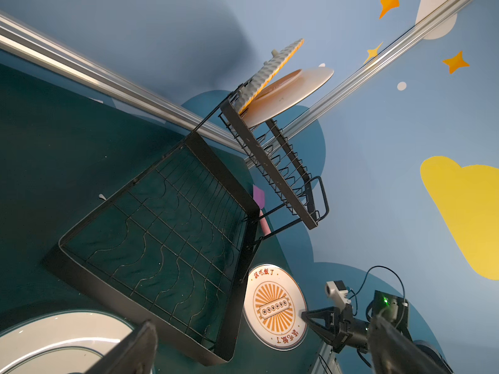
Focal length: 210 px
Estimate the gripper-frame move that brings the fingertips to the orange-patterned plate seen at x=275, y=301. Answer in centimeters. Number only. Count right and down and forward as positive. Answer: 3.8, 32.1, 28.7
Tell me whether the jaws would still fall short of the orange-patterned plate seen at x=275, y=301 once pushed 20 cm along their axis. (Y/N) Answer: Y
